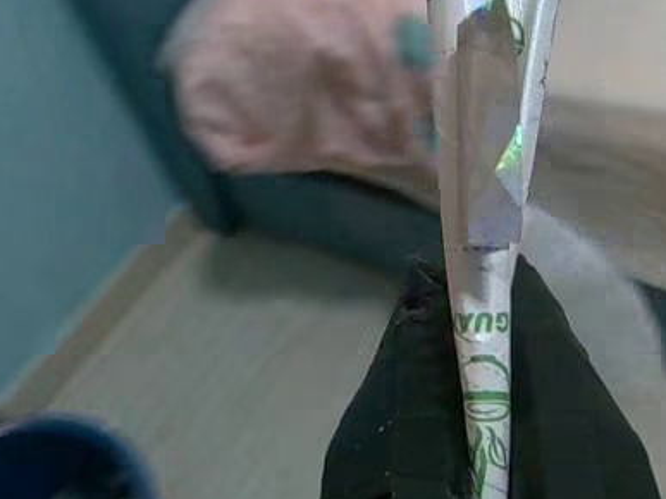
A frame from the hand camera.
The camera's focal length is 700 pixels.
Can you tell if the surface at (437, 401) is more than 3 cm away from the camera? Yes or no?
Yes
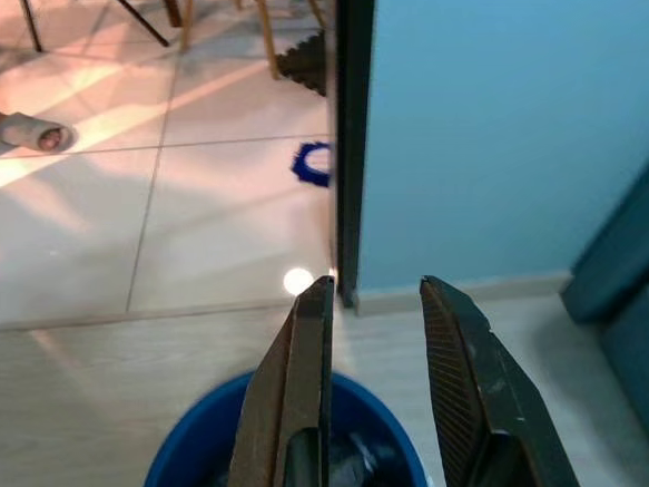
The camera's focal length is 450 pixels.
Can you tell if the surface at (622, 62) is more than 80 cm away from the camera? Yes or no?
No
